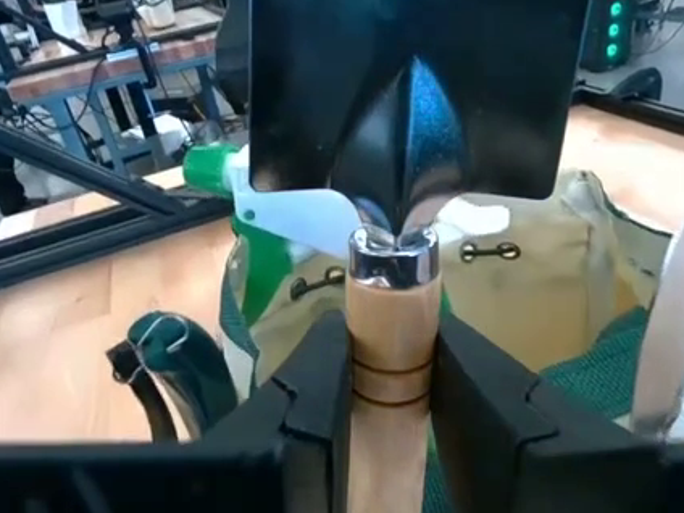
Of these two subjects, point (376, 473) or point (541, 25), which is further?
point (376, 473)

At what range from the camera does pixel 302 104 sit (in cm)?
8.1

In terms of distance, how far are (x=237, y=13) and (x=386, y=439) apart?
1.472ft

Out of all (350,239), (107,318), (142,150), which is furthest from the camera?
(142,150)

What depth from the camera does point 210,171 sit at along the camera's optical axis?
153mm

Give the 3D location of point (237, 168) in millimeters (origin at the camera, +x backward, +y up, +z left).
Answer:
(-145, 24, 29)

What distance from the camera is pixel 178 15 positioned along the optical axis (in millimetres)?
1974

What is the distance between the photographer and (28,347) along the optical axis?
0.41 meters

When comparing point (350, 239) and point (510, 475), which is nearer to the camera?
point (510, 475)

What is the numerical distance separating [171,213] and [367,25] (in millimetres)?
482

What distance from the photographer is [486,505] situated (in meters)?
0.07

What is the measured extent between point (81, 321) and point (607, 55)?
354.8 cm

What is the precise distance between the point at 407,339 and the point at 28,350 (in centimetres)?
40.9

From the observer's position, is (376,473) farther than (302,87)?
Yes

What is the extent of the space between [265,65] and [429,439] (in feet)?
0.24

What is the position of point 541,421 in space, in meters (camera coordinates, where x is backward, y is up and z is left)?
(-0.064, -0.020, -0.024)

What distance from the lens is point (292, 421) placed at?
63 millimetres

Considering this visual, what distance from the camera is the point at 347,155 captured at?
83 millimetres

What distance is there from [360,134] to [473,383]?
0.134ft

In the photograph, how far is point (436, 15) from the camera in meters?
0.07

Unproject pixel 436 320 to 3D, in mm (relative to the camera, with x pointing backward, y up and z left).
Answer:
(-93, -11, -17)

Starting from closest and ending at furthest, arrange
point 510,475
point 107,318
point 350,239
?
point 510,475 < point 350,239 < point 107,318

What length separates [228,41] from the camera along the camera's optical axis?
1.562 feet
